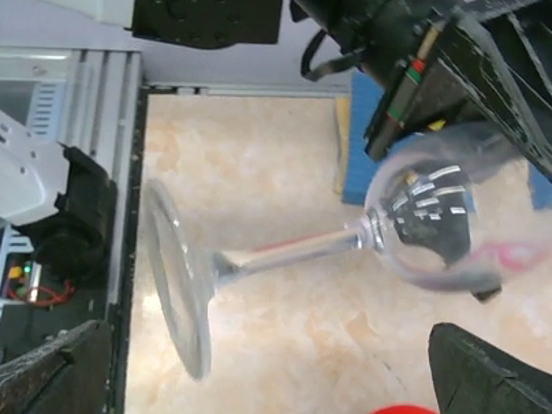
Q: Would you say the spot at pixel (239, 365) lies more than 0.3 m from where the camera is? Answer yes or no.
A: Yes.
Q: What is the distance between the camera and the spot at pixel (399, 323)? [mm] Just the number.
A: 572
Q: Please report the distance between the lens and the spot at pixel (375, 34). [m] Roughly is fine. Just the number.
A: 0.27
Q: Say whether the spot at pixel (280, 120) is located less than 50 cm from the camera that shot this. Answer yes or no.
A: No.
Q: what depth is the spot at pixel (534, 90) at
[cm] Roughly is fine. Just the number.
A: 21
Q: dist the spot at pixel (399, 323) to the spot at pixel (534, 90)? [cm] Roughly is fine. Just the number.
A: 40
